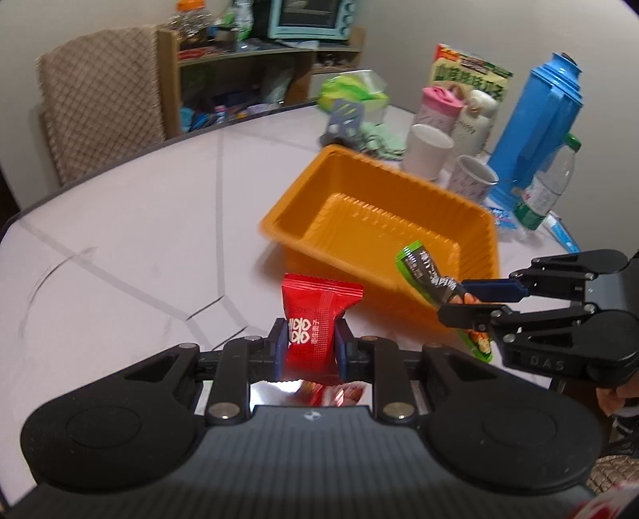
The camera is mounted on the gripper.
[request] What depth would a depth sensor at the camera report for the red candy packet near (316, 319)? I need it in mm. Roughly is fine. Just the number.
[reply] 149
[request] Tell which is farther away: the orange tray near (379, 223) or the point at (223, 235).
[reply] orange tray near (379, 223)
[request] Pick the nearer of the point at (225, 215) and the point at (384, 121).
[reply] point at (225, 215)
